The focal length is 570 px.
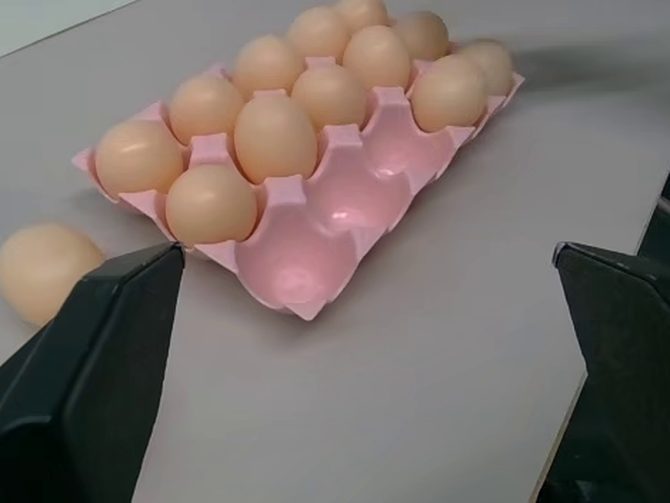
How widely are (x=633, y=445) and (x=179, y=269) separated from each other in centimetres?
7.4

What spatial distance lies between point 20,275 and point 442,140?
196 millimetres

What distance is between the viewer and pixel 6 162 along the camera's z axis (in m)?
0.277

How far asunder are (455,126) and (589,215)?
88 millimetres

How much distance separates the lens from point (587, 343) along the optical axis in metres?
0.095

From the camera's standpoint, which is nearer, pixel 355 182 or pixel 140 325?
pixel 140 325

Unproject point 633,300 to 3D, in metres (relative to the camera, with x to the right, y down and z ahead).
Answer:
(0.043, 0.007, 0.082)

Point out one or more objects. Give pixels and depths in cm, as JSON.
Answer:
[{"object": "loose egg", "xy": [46, 273], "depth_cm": 20.1}]

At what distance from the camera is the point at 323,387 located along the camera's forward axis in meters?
0.218

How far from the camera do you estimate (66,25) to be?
0.364m

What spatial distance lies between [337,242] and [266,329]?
0.047 metres

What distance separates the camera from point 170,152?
242 millimetres

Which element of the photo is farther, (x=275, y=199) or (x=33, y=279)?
(x=275, y=199)

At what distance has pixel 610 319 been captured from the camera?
88 mm

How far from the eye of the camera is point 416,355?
23.3 centimetres

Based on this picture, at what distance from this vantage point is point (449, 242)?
27.9cm

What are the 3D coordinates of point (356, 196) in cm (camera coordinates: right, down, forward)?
(1.0, -2.6, 26.7)

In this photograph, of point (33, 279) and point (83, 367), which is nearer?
point (83, 367)
